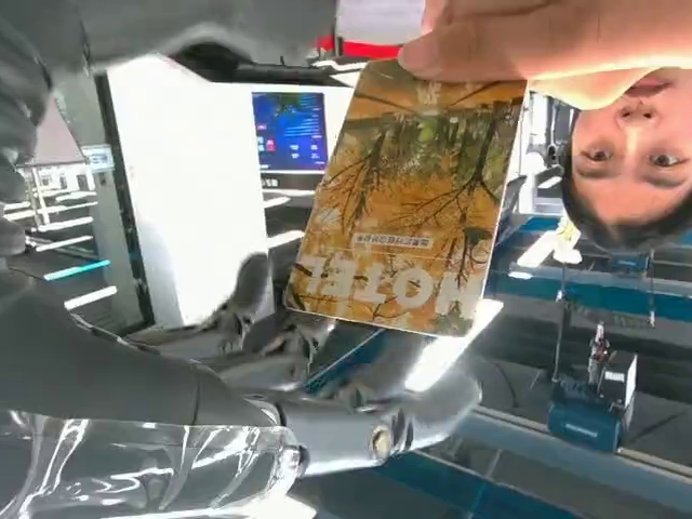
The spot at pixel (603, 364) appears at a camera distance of 1.773 m.
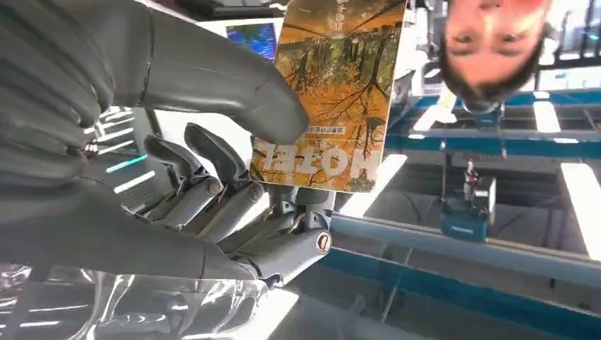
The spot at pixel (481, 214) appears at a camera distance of 1.778 m.
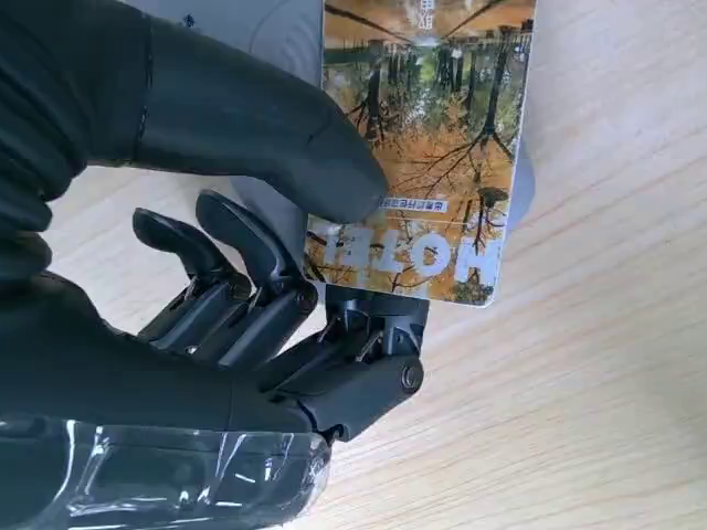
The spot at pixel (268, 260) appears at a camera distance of 0.152 m.
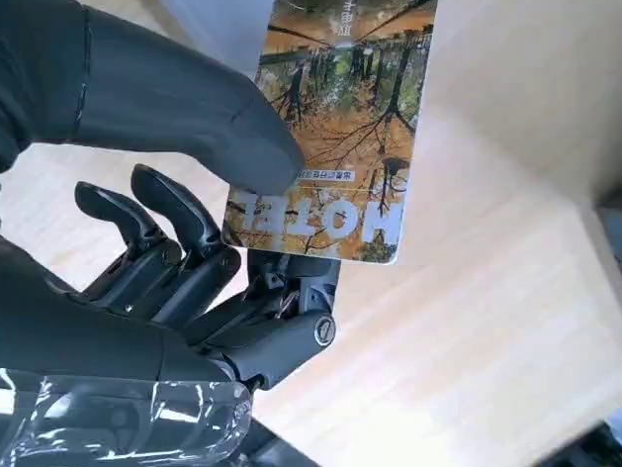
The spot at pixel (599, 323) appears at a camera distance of 0.345 m.
